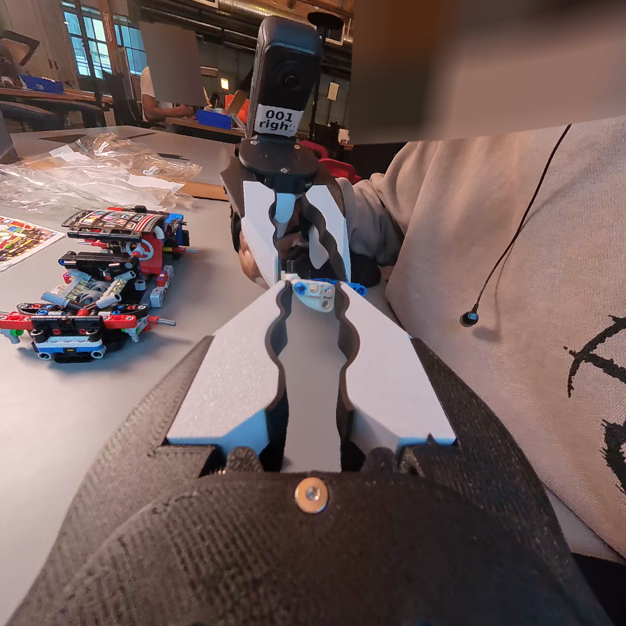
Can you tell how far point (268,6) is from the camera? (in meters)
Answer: roughly 4.925 m
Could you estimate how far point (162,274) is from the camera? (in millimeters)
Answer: roughly 291 mm
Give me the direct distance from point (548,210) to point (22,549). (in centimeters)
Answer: roughly 35.8 cm
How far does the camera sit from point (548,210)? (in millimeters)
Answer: roughly 195 mm
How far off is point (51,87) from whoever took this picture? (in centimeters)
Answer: roughly 263.8 cm
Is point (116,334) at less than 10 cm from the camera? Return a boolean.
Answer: false
